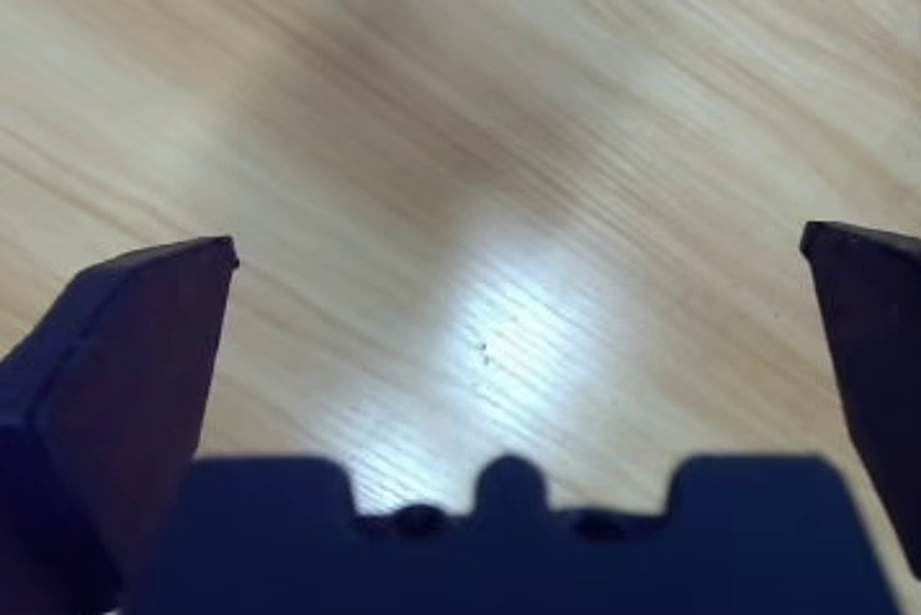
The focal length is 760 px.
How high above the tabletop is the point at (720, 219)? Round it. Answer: Around 0 inches
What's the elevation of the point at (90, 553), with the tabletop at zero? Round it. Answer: Around 7 inches
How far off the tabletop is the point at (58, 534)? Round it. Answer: Around 8 inches
